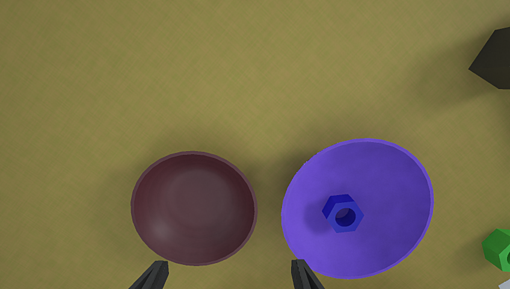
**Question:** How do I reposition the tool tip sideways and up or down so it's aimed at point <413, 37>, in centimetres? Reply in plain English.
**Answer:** Move the gripper 15.8 cm to the right and 12.3 cm up.

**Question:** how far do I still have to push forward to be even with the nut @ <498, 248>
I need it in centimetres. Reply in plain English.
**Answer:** 12.9 cm from the fingertips.

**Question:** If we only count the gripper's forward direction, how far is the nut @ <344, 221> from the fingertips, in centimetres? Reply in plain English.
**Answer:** The nut @ <344, 221>: 13.0 cm.

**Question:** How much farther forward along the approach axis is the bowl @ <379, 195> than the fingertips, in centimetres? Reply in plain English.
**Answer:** The bowl @ <379, 195> is 13.9 cm ahead.

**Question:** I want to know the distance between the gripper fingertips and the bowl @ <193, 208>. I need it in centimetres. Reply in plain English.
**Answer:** The gap is 15.0 cm.

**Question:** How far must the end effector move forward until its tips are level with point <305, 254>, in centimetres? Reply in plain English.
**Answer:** 11.2 cm along the approach axis.

